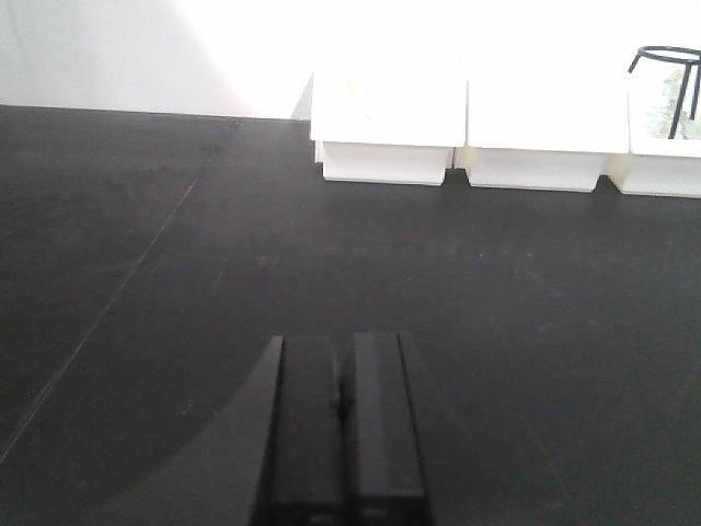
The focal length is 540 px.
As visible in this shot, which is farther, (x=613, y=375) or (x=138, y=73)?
(x=138, y=73)

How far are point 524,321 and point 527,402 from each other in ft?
0.26

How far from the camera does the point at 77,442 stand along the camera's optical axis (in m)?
0.29

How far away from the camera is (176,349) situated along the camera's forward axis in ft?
1.15

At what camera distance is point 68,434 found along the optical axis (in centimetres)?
29.2

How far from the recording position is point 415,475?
74 millimetres

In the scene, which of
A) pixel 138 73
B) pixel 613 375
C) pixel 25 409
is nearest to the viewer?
pixel 25 409

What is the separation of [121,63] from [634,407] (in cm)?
71.8

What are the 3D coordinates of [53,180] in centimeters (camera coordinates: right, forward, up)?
(-29.9, 57.2, 6.2)

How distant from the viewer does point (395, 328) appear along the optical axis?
37.4 centimetres

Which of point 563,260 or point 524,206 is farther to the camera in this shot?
point 524,206

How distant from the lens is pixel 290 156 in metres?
0.64

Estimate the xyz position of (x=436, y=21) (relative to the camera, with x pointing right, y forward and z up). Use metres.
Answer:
(0.123, 0.694, 0.277)

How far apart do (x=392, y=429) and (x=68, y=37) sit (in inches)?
31.56

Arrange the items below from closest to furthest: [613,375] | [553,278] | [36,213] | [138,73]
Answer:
[613,375] → [553,278] → [36,213] → [138,73]

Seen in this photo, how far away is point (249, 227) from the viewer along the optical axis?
0.49 m

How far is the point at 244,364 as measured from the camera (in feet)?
1.12

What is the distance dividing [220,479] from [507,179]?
0.54 meters

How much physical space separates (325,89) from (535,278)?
0.27 meters

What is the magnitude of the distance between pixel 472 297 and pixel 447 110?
9.00 inches

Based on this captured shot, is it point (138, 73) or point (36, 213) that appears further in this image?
point (138, 73)

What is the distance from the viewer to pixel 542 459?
28.6cm

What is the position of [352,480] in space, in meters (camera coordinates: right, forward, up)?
(0.002, 0.076, -0.034)
